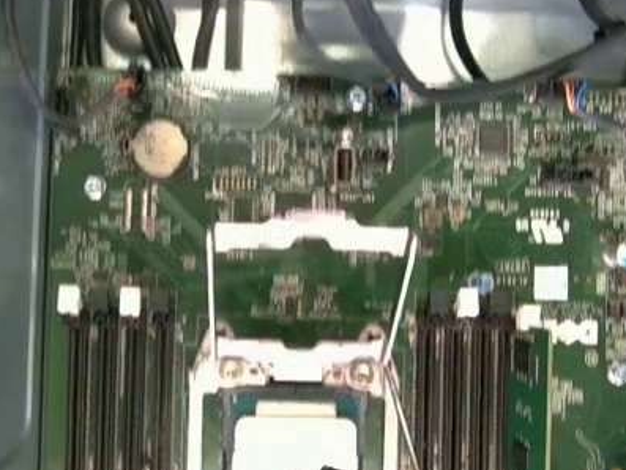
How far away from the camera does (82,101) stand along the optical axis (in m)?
0.225

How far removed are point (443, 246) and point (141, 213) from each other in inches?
4.42

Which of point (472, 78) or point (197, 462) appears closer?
point (197, 462)

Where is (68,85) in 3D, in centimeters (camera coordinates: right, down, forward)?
(-9.0, -5.5, 22.4)

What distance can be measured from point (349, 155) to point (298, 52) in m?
0.055

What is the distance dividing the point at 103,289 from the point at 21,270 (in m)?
0.029

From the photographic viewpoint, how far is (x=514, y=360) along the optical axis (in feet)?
0.736

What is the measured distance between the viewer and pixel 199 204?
227 mm

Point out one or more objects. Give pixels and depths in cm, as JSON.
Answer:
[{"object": "cpu", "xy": [287, 455], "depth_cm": 21.6}]

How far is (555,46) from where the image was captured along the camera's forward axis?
0.259 m

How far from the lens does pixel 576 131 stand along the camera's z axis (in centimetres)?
24.4

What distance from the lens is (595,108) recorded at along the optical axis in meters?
0.245

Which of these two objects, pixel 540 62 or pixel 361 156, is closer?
pixel 361 156

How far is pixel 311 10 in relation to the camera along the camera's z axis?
0.250m

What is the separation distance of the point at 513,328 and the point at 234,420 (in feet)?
0.343

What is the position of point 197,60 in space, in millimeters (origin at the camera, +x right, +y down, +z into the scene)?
(-45, -68, 244)

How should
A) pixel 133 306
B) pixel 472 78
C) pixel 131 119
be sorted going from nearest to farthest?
1. pixel 133 306
2. pixel 131 119
3. pixel 472 78

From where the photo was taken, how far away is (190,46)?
0.246 meters
